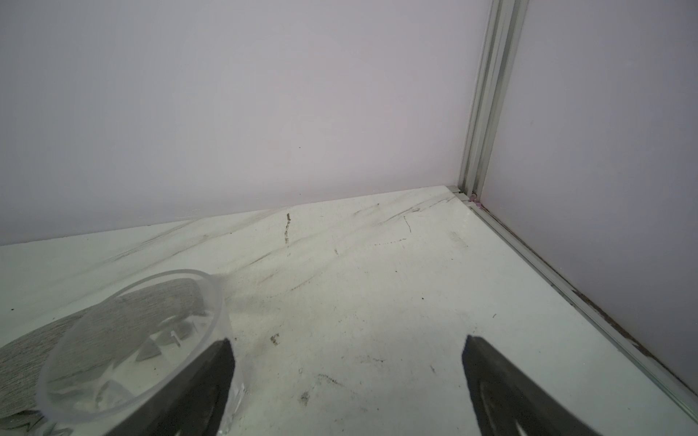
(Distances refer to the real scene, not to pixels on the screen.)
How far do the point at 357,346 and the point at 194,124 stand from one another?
1.127 feet

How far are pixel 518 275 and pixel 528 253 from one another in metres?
0.06

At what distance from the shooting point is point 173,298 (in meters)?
0.22

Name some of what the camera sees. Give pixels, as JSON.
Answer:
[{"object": "clear cup", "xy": [132, 331]}]

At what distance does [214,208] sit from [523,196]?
472mm

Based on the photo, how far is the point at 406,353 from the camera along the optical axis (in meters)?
0.21

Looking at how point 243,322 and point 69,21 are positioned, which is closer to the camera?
point 243,322

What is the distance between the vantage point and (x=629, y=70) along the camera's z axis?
21.9cm

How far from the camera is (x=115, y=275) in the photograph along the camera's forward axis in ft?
0.97

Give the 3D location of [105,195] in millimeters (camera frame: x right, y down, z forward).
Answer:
(-368, -22, 376)

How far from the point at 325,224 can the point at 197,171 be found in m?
0.21

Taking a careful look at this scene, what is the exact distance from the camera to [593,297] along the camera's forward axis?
264 millimetres

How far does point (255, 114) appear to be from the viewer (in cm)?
35.2

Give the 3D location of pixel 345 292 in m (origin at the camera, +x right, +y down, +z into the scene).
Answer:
(0.001, 0.081, 0.260)

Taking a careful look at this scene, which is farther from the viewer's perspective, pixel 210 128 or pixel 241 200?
pixel 241 200

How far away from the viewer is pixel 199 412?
0.08m

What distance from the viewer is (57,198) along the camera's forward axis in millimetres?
370

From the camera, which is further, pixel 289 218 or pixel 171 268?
pixel 289 218
